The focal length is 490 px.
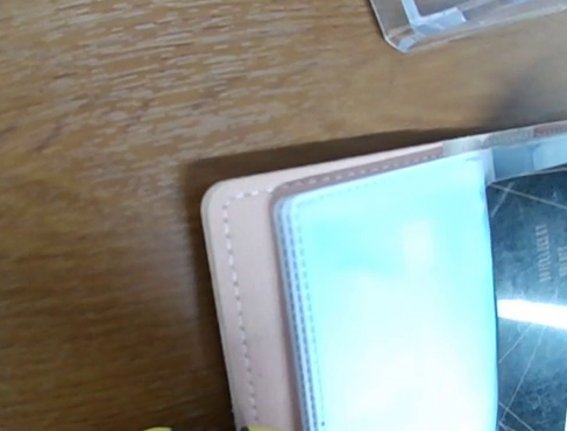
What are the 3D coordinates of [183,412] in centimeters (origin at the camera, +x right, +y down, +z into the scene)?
(-1.9, 3.9, 8.9)

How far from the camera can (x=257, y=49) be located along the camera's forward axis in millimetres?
92

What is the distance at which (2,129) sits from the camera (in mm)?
73

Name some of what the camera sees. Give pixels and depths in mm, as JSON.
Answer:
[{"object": "small pink folding wallet", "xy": [238, 294], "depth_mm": 89}, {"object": "brown wooden table", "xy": [5, 119], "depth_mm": 73}]

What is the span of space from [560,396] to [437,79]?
0.086 metres

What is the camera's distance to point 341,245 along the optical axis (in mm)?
95

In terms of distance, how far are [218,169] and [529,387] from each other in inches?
3.72

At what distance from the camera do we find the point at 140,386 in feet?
0.280

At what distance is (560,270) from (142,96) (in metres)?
0.099

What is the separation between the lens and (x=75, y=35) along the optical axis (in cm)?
7.7

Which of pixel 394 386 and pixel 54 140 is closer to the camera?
pixel 54 140

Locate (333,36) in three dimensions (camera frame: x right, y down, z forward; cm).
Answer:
(1.1, -3.7, 9.9)

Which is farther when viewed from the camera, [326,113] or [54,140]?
[326,113]

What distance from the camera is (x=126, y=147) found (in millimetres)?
82

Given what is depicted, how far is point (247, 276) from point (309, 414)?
0.104 ft

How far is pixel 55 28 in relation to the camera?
2.96 inches

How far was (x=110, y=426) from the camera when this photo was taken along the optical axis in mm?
83
